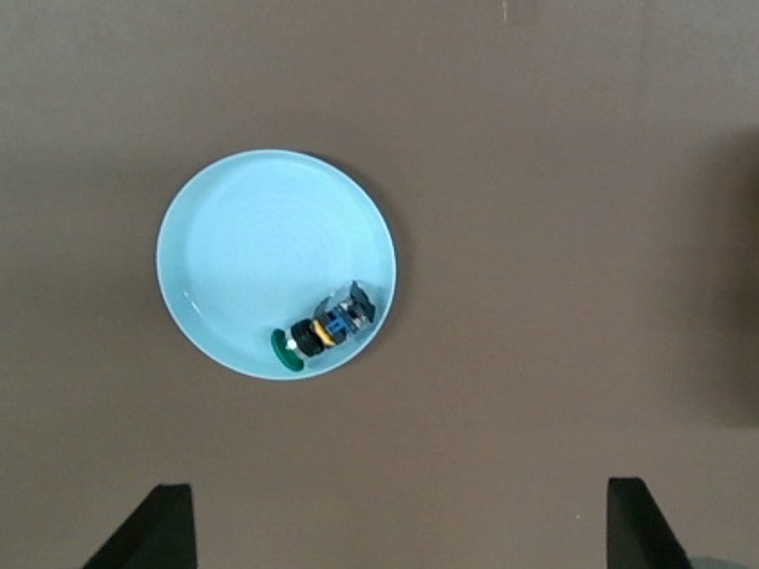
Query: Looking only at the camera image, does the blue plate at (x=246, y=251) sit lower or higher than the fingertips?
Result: Higher.
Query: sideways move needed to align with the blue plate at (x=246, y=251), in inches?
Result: 6.0 inches left.
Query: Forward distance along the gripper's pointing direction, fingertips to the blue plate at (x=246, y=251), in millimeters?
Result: 392 millimeters.
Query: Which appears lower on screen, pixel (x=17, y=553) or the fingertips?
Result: Pixel (x=17, y=553).
